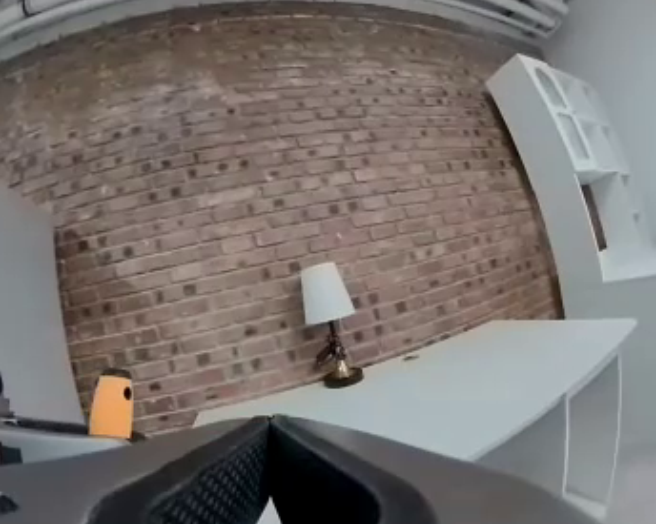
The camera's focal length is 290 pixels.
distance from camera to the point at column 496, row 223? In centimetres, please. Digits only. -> 137.3
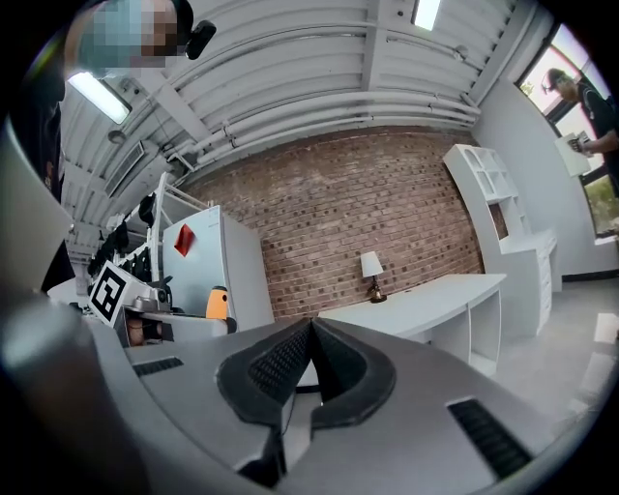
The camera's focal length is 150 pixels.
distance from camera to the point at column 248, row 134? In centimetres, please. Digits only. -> 129.0
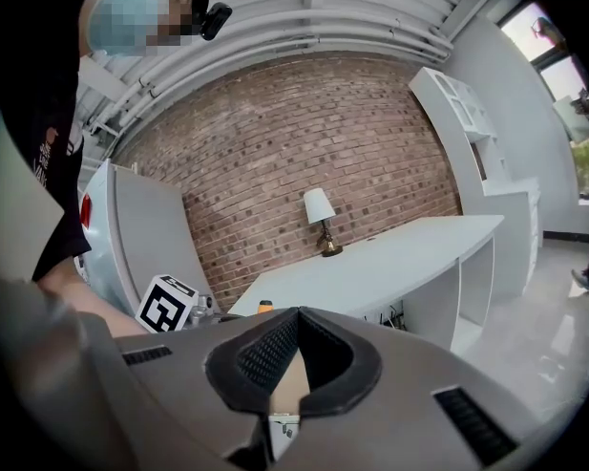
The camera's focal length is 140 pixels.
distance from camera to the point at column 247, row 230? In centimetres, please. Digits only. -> 94.6
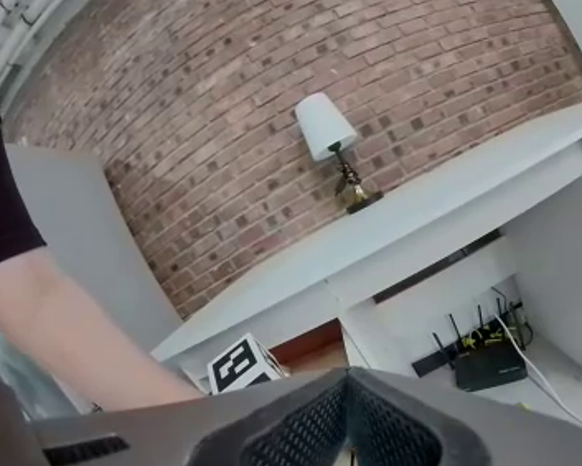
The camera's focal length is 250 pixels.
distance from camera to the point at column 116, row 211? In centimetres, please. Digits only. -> 98.4
